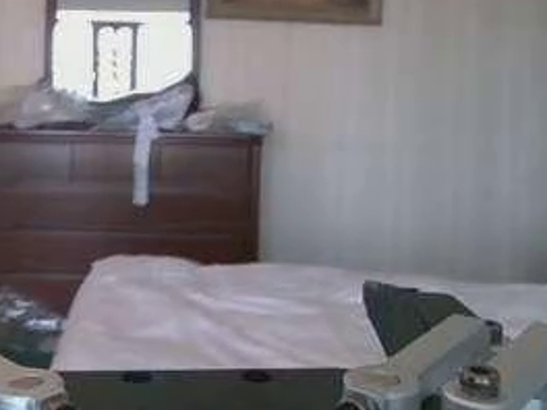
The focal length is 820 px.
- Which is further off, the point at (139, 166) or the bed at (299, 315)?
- The point at (139, 166) is farther.
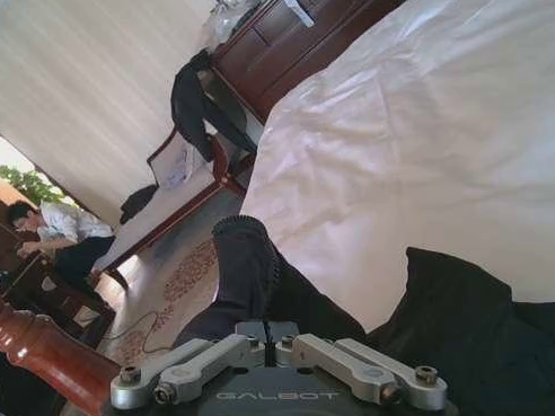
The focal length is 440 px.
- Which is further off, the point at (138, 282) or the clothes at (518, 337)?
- The point at (138, 282) is farther.
